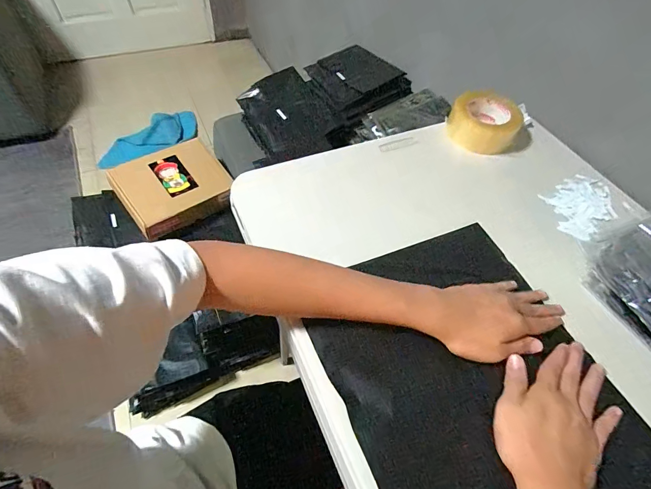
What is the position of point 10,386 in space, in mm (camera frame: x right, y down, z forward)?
(-191, 86, 217)

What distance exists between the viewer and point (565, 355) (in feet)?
1.332

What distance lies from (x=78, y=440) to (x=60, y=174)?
5.536 feet

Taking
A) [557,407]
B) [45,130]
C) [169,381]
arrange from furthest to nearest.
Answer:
[45,130] → [169,381] → [557,407]

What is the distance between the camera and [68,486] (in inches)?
9.83

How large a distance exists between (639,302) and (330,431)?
14.71 inches

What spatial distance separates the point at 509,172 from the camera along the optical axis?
1.967 feet

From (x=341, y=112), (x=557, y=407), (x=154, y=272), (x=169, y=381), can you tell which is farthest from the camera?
(x=341, y=112)

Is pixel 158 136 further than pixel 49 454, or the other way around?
pixel 158 136

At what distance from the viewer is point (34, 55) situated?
194.0 centimetres

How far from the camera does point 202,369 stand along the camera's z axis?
3.132 feet

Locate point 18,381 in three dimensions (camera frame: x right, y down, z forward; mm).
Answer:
(-190, 85, 221)

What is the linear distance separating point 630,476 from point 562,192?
391 millimetres

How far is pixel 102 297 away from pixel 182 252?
0.278ft

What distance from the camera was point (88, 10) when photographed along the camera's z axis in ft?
6.046

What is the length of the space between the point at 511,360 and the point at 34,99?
8.356 ft

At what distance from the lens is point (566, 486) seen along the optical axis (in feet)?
0.988

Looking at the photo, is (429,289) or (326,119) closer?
(429,289)

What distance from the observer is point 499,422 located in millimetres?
346

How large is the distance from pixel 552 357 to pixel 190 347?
826mm

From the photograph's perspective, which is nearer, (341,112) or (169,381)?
(169,381)

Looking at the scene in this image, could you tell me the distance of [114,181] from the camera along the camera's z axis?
0.921 metres

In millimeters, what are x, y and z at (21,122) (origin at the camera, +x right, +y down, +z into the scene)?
(-1291, -517, 1521)
